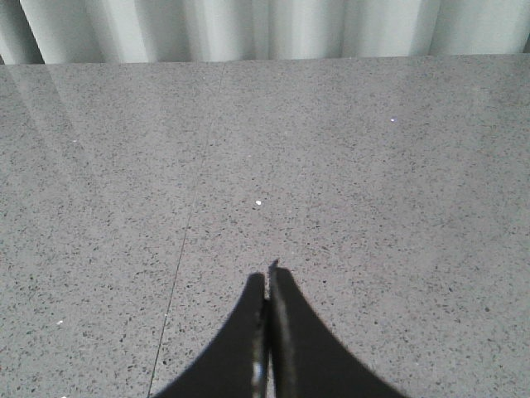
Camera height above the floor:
27.4 centimeters
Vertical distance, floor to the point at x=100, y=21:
5.9 centimeters
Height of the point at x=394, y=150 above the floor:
0.0 centimeters
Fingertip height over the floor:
17.1 centimeters
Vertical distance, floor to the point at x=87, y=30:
4.4 centimeters
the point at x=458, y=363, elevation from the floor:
0.0 centimeters
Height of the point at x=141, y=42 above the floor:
3.9 centimeters
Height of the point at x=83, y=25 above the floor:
5.1 centimeters
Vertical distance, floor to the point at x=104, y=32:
4.4 centimeters
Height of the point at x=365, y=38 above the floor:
1.8 centimeters
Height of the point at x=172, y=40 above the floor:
3.0 centimeters
